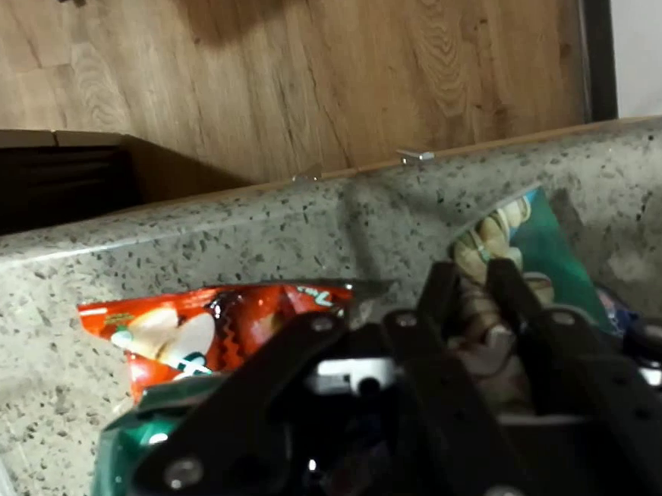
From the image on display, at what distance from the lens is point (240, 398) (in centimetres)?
10.1

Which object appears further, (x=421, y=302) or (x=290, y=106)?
(x=290, y=106)

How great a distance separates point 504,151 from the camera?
0.228 meters

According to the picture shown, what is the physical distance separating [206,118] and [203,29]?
15.3 centimetres

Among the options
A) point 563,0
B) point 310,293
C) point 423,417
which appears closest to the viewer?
point 423,417

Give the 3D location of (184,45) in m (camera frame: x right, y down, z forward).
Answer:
(-0.257, -0.358, 1.004)

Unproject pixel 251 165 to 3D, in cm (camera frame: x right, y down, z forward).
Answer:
(-14.5, -15.2, 104.0)

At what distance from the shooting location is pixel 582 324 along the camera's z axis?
0.123 meters

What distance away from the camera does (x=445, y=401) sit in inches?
3.61

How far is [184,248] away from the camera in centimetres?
23.0

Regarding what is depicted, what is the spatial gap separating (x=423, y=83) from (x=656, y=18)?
1.272 feet

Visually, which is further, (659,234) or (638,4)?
(638,4)

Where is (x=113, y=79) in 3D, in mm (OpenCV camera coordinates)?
(-384, -300, 1017)

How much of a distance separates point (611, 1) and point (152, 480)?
105.5 cm

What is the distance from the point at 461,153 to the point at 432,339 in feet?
0.443

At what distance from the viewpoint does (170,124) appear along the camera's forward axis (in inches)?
40.48

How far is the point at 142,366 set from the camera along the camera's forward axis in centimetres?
20.7

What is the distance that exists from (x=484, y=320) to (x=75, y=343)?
17.5cm

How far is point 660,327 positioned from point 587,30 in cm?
102.5

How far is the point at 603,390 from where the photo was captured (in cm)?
9.2

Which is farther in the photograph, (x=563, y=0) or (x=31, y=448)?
(x=563, y=0)

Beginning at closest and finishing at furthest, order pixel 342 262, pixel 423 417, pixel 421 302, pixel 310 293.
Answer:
pixel 423 417 → pixel 421 302 → pixel 310 293 → pixel 342 262

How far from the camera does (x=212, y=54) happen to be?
1006mm
